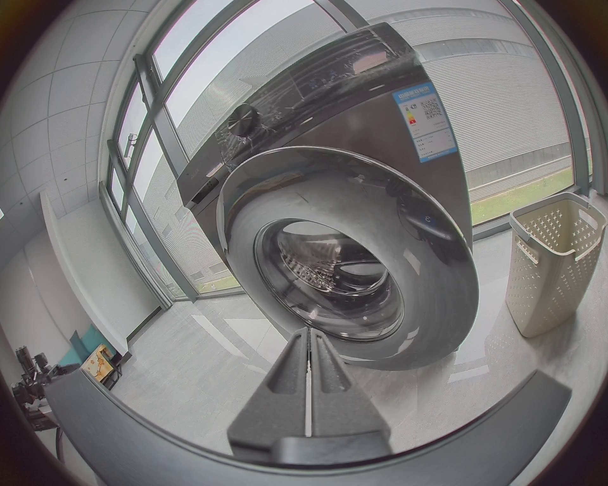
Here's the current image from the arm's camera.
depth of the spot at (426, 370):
36.7 cm
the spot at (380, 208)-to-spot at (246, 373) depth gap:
55.5 cm
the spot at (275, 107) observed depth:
21.4 cm
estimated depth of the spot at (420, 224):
11.5 cm
